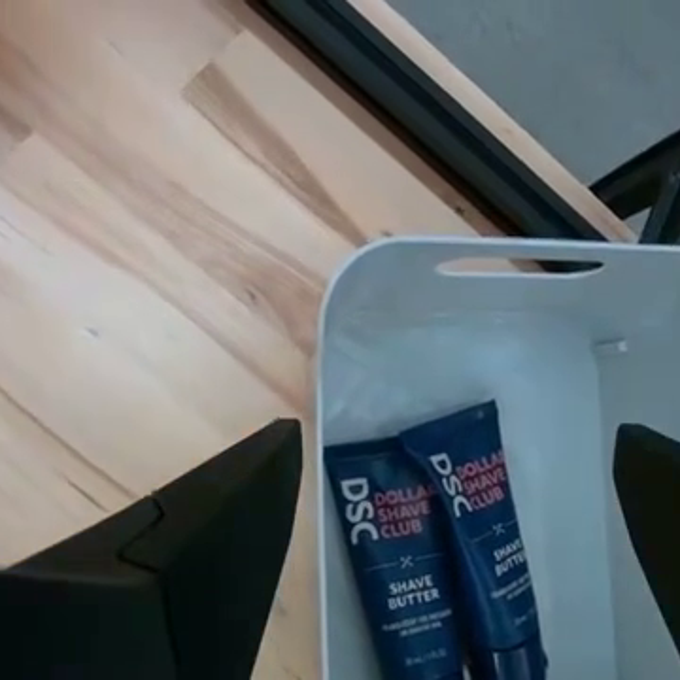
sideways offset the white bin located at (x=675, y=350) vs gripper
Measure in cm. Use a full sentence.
The left/right gap between the gripper fingers and the white bin located at (x=675, y=350) measures 8.9 centimetres right.
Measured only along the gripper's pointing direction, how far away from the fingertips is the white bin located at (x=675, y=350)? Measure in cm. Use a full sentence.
Ignoring sideways offset, the white bin located at (x=675, y=350) is ahead of the fingertips along the tool axis by 11.2 centimetres.
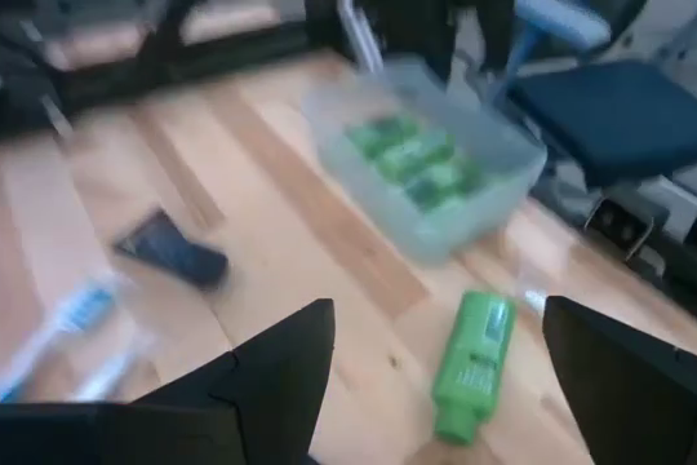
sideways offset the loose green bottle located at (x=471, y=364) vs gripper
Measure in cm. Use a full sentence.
The left/right gap between the gripper fingers and the loose green bottle located at (x=471, y=364) measures 2.9 centimetres right.
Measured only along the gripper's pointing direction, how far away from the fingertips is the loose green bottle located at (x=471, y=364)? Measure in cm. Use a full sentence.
Ignoring sideways offset, the loose green bottle located at (x=471, y=364) is ahead of the fingertips along the tool axis by 11.3 centimetres.
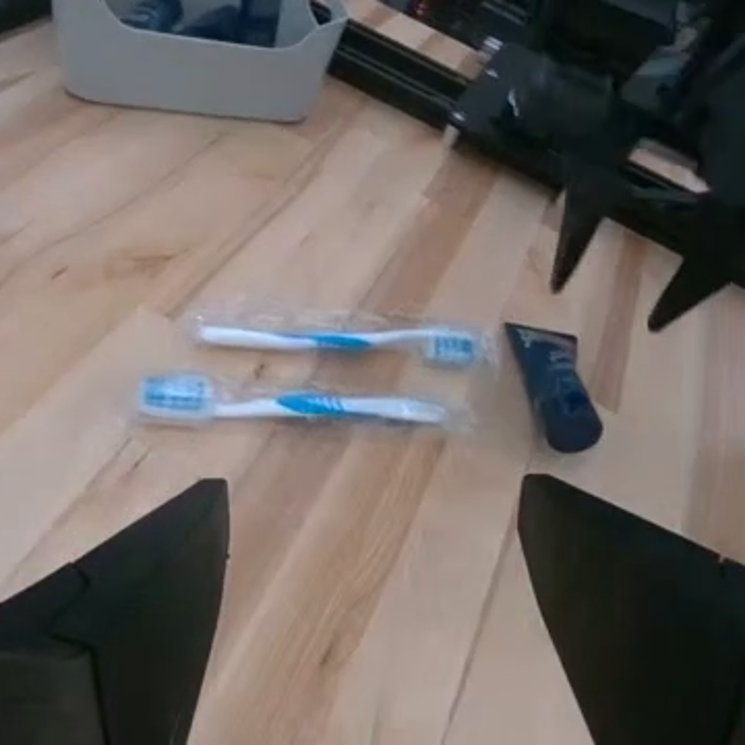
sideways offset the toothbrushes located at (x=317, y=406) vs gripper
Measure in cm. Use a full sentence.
The left/right gap between the gripper fingers and the toothbrushes located at (x=317, y=406) measures 1.2 centimetres left.
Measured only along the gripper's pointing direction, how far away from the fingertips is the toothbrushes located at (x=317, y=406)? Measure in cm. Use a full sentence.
Ignoring sideways offset, the toothbrushes located at (x=317, y=406) are ahead of the fingertips along the tool axis by 21.0 centimetres.
